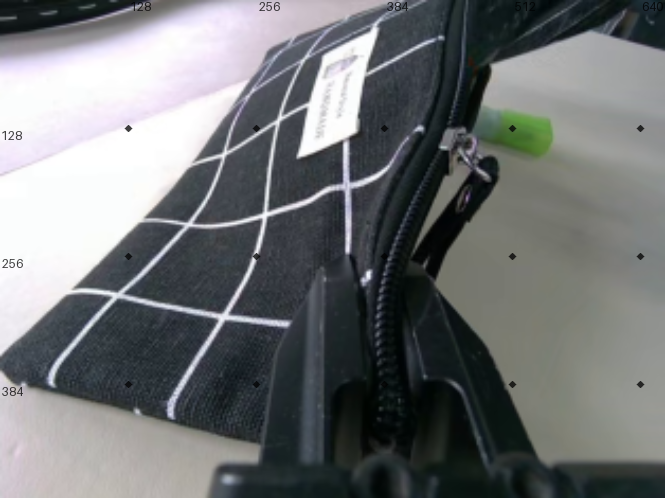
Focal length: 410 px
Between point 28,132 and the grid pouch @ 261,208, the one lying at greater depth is point 28,132.
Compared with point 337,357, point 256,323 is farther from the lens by 5 cm.
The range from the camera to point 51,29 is 25 cm.
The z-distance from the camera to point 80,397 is 10 cm.
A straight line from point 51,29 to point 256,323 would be 26 cm long.
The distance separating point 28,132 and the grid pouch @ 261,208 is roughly 12 cm.
